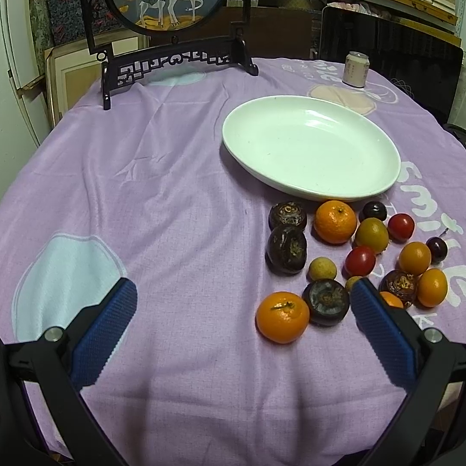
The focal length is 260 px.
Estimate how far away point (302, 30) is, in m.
1.103
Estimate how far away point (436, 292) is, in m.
0.187
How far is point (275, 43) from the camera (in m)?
1.150
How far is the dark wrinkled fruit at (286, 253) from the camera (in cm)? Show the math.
Actual size ≈ 4.3 cm
Opposite edges: (286, 225), (286, 273)
Apparent size = 273 - 225 = 48 px
Depth = focal length × actual size / apparent size = 260 × 4.3 / 48 = 23.3 cm
